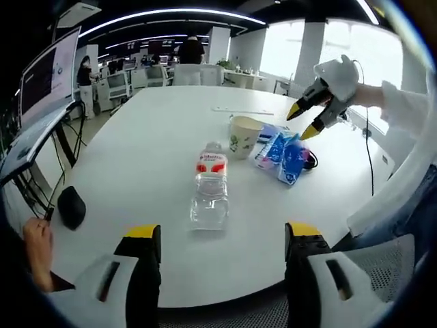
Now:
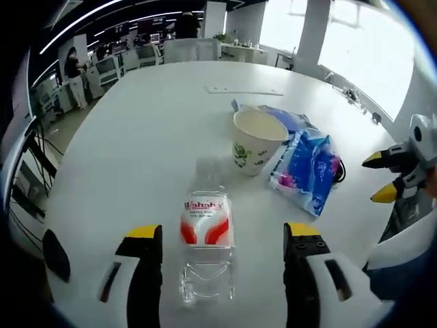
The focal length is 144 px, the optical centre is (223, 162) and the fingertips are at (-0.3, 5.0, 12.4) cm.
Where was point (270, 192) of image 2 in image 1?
[253, 168]
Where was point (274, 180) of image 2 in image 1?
[256, 160]
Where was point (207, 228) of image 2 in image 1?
[213, 165]
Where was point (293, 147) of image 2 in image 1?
[271, 143]
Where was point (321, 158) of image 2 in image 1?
[292, 149]
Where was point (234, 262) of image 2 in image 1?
[228, 204]
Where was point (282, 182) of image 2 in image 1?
[262, 162]
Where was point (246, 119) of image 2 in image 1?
[239, 119]
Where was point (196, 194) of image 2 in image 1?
[207, 151]
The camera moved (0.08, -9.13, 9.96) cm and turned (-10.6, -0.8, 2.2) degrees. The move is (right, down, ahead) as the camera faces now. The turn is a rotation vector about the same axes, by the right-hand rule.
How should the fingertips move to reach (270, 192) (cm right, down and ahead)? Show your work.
Same point in image 1: (253, 168)
Lens distortion: small
Corrected for the turn = (253, 168) rotated by (10.6, 0.8, -2.2) degrees = (255, 140)
Disparity in y = 140 - 192 = -52 px
Pixels from centre = 140 - 162 = -22 px
Depth = (focal length * move down - pixels from centre * move ahead) / disparity = (144 * (-9.13) - (-22) * 9.96) / (-52) = (-1314.72 - (-219.12)) / (-52) = -1095.6 / (-52) = 21.1 cm
Right of the camera: about 7.2 cm
Down from the camera: about 4.6 cm
From the fingertips = (right, down, depth) - fingertips = (7.2, 4.6, 21.1) - (-0.3, 5.0, 12.4) = (7.5, -0.4, 8.7) cm
Between the fingers? no
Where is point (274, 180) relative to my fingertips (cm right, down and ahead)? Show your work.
Same point in image 1: (256, 160)
Lens distortion: small
Corrected for the turn = (256, 160) rotated by (10.6, 0.8, -2.2) degrees = (258, 132)
Disparity in y = 132 - 180 = -48 px
Pixels from centre = 132 - 162 = -30 px
Depth = (focal length * move down - pixels from centre * move ahead) / disparity = (144 * (-9.13) - (-30) * 9.96) / (-48) = (-1314.72 - (-298.8)) / (-48) = -1015.92 / (-48) = 21.2 cm
Right of the camera: about 7.9 cm
Down from the camera: about 2.7 cm
From the fingertips = (right, down, depth) - fingertips = (7.9, 2.7, 21.2) - (-0.3, 5.0, 12.4) = (8.2, -2.3, 8.8) cm
Between the fingers? no
